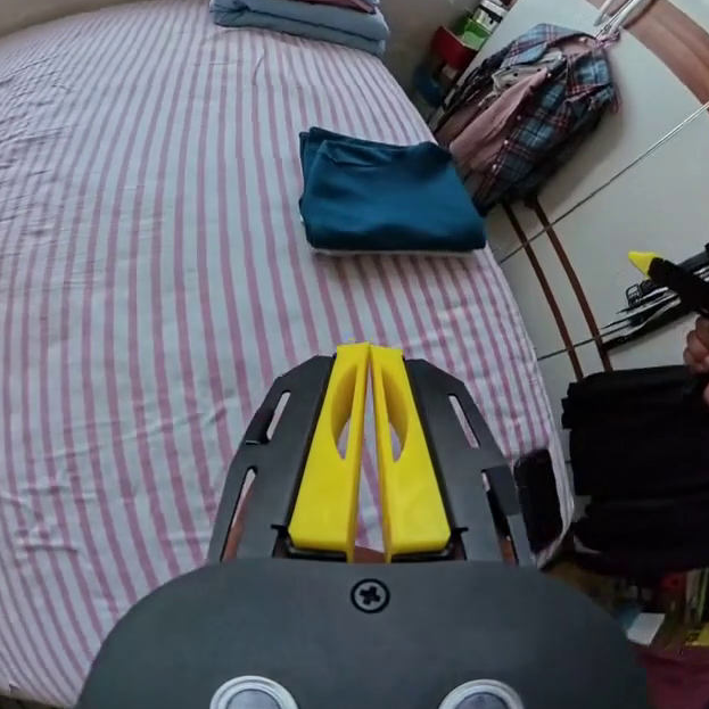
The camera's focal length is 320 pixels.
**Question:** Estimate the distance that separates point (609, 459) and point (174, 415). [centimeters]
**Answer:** 134.7 centimeters

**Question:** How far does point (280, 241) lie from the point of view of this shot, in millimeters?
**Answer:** 558 millimeters

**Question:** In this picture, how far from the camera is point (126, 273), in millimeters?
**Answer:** 445 millimeters

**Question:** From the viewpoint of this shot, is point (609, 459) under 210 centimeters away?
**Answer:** yes

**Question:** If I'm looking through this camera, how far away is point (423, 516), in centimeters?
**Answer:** 6.7 centimeters

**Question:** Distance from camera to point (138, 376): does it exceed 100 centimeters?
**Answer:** no

